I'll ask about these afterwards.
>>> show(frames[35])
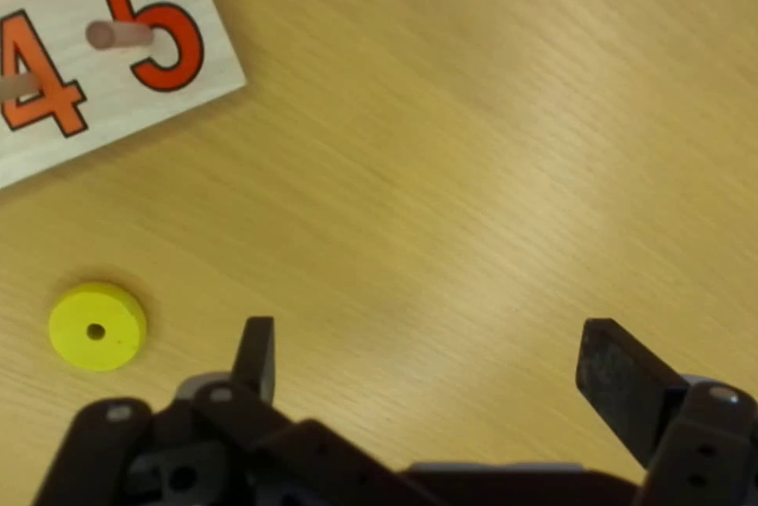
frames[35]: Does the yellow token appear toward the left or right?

Left

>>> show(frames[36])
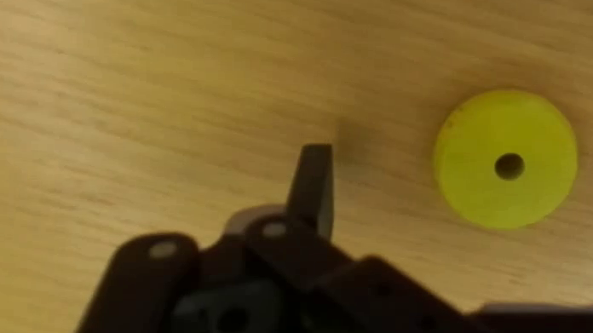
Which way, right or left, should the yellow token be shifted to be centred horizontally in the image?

Left

